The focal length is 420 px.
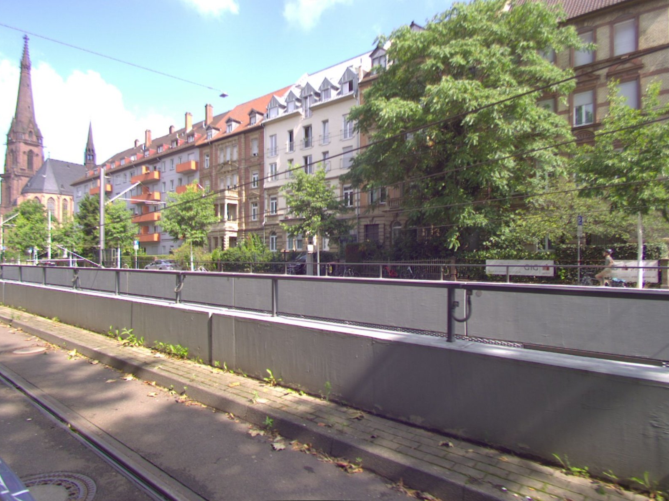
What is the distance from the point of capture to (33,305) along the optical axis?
9.43 meters

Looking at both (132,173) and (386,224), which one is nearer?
(386,224)

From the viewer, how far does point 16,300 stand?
10329mm

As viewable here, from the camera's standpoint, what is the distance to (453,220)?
2227cm

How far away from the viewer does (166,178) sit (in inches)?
2258

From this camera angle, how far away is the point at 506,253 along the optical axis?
2340cm

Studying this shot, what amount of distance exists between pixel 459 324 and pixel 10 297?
11.9 m

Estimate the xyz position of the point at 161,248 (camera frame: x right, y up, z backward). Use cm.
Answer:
(-2456, 34, -5812)

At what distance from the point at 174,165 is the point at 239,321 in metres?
45.2

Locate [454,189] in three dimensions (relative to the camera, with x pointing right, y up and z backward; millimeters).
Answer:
(6494, 3206, -22863)

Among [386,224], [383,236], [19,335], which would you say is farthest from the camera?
[383,236]

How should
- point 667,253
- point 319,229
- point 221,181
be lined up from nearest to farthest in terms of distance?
point 667,253 < point 319,229 < point 221,181

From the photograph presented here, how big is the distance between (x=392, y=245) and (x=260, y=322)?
14.6 metres

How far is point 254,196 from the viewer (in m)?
45.1

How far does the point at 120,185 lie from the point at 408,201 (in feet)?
181

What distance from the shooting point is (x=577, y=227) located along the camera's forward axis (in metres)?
23.0

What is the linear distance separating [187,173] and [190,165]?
1691 millimetres

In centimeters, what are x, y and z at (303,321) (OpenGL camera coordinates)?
(-111, -247, -1481)

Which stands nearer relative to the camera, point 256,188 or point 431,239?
point 431,239

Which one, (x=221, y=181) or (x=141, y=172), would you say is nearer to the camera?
(x=221, y=181)

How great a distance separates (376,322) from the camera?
42.1 ft

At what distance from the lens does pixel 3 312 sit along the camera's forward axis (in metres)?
10.1

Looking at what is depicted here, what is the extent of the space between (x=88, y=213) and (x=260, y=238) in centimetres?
3313
